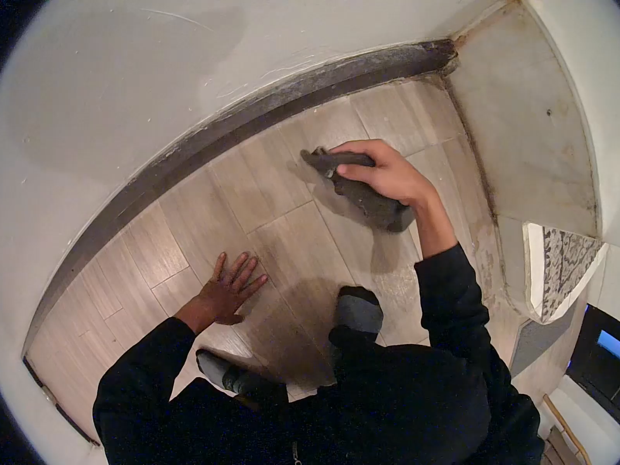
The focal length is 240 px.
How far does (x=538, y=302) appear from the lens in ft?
1.370

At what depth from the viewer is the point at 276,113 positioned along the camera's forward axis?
374 mm

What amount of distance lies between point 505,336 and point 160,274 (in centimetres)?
105.9

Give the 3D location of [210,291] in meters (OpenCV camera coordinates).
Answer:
(-0.186, 0.107, 0.406)

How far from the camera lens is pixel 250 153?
43.0cm

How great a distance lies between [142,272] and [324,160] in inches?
19.42

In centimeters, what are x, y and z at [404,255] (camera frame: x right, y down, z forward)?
(20.0, 4.9, 47.8)

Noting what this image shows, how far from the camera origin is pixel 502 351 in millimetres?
573

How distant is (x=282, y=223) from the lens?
459 mm

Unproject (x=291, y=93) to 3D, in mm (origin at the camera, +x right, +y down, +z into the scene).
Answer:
(-34, -222, 336)

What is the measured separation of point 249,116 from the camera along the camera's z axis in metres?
0.345

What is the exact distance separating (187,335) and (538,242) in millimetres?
757

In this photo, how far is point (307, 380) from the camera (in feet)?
1.565

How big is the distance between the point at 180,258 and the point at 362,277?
0.396 m

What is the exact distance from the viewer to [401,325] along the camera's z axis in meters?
0.504

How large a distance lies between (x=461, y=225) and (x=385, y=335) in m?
0.317

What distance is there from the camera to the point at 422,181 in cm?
28.3

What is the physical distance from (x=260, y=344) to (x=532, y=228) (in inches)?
27.25
